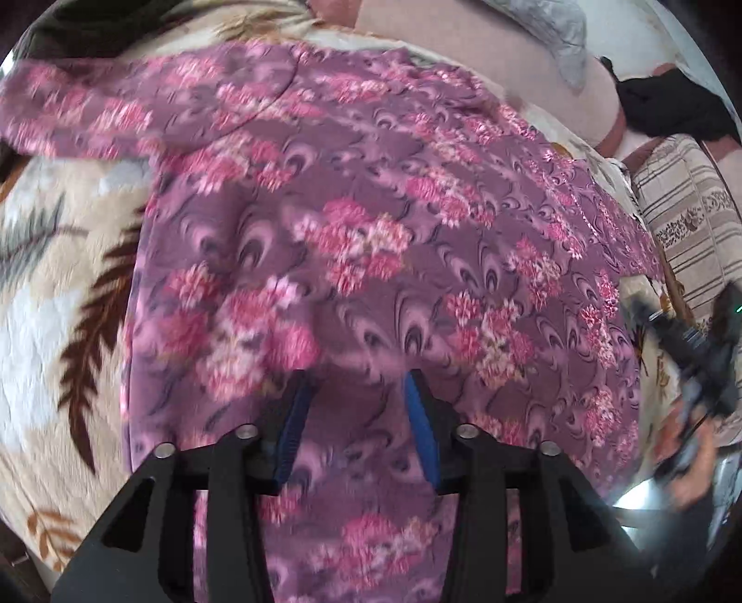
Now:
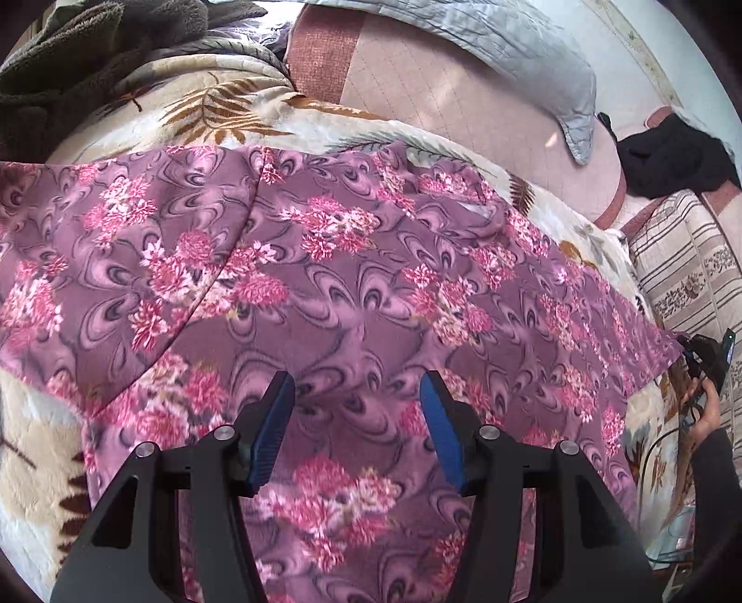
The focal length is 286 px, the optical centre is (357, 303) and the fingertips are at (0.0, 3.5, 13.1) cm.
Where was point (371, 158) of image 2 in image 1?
[382, 55]
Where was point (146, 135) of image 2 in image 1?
[202, 41]
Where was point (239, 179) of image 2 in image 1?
[283, 61]
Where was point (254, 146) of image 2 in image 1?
[292, 43]
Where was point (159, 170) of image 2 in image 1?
[222, 54]
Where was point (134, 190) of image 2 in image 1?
[204, 63]
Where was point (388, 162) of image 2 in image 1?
[395, 57]
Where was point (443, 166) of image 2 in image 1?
[440, 66]
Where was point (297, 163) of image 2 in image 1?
[325, 54]
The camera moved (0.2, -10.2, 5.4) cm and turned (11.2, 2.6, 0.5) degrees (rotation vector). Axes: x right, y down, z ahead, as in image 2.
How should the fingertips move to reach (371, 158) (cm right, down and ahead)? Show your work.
In image 1: (382, 55)
Lens distortion: too large to triangulate
Depth ≈ 21.7 cm
Right of the camera ≈ 1.2 cm
Down from the camera ≈ -12.1 cm
From the fingertips = (right, down, depth) - fingertips = (1.2, -12.1, 21.7) - (0.0, 3.5, 13.1) = (1.2, -15.6, 8.6) cm
Between the fingers? no
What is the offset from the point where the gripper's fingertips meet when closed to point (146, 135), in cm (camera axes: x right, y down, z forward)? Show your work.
In image 1: (202, 41)
Lens distortion: too large to triangulate
Depth ≈ 16.9 cm
Right of the camera ≈ -18.8 cm
Down from the camera ≈ -15.0 cm
From the fingertips = (right, down, depth) - fingertips = (-18.8, -15.0, 16.9) - (0.0, 3.5, 13.1) = (-18.8, -18.5, 3.8) cm
Between the fingers? no
